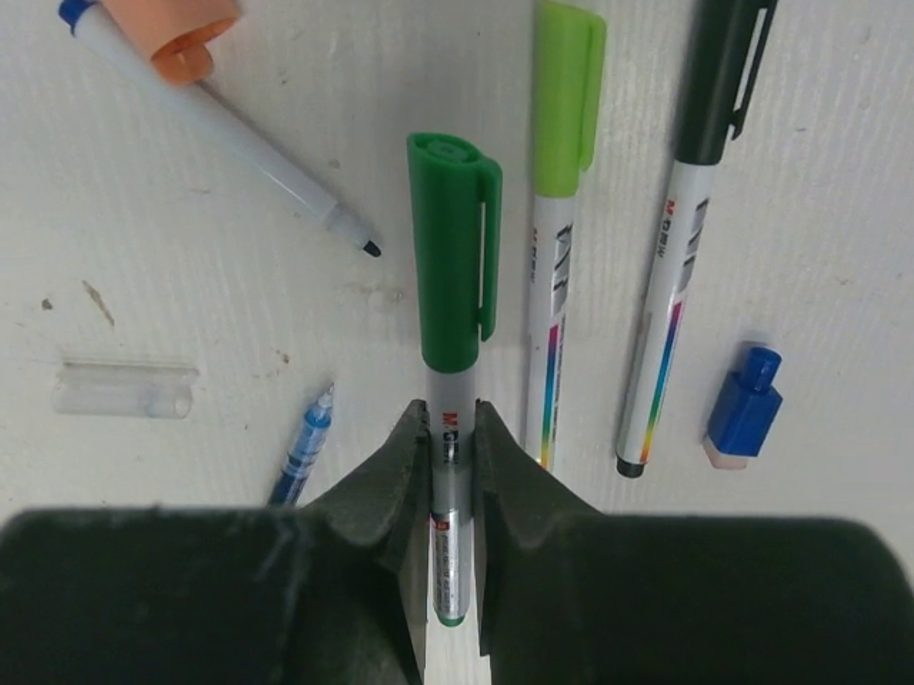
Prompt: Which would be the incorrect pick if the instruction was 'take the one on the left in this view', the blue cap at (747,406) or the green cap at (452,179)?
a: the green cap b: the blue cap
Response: b

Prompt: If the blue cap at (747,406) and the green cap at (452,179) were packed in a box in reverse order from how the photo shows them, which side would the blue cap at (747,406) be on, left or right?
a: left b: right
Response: a

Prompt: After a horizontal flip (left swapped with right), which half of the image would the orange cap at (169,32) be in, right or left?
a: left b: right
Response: b

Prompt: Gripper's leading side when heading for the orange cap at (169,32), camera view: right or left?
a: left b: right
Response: a

